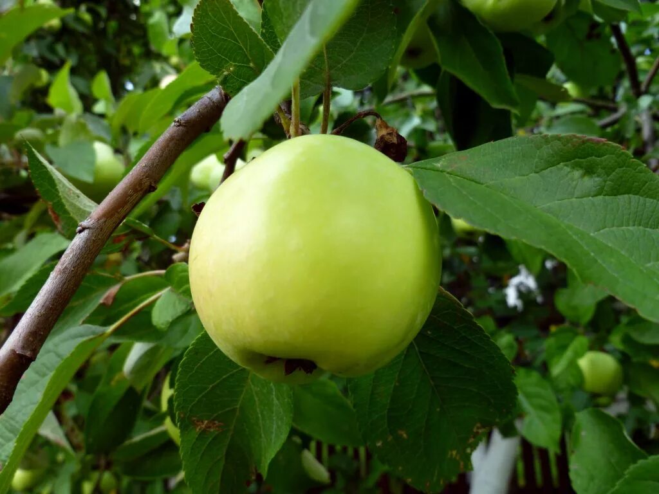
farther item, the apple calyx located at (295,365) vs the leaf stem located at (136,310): the leaf stem
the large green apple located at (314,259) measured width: 0.062m
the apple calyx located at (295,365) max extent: 0.014m
